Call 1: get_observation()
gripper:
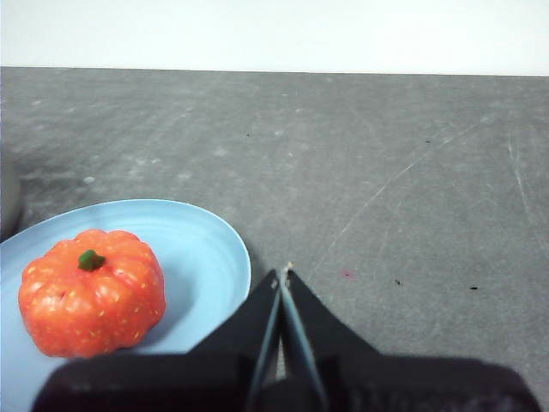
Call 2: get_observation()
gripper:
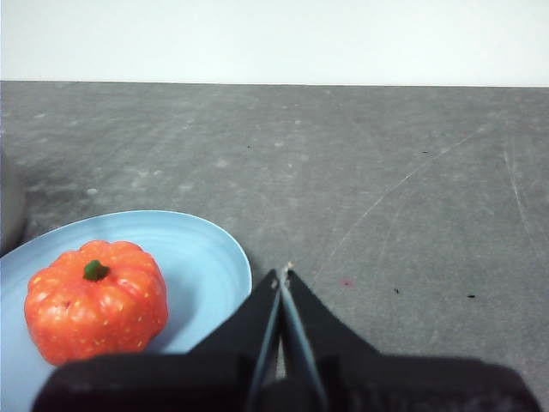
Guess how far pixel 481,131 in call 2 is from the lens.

52.5 centimetres.

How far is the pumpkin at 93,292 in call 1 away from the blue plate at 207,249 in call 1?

10.9 centimetres.

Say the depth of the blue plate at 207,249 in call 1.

31.0 centimetres.

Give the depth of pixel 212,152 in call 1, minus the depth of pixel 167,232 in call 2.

12.6 centimetres.

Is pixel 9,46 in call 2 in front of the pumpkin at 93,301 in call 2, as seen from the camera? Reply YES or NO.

NO.

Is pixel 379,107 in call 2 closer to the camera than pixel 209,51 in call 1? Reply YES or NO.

YES.

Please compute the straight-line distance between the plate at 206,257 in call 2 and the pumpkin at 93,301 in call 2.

11.2 centimetres.

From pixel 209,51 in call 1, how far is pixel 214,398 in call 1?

76.7 centimetres.

